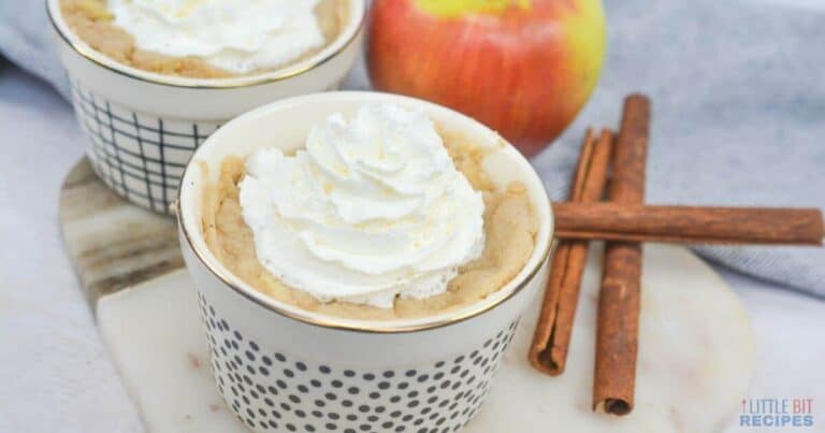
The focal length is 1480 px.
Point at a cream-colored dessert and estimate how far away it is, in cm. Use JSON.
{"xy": [377, 218], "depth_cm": 32.8}
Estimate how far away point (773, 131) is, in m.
0.47
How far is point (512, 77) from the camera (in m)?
0.41
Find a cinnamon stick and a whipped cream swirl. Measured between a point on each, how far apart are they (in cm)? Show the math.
Cinnamon stick: at (621, 271), depth: about 39.1 cm
Whipped cream swirl: at (364, 210), depth: about 32.9 cm
Offset in the image plane: about 6.7 cm
Depth offset = 39.1 - 32.9 = 6.2 cm
Straight-line distance = sqrt(offset in the image plane^2 + depth offset^2) = sqrt(6.7^2 + 6.2^2) = 9.1 cm
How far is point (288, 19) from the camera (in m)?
0.40
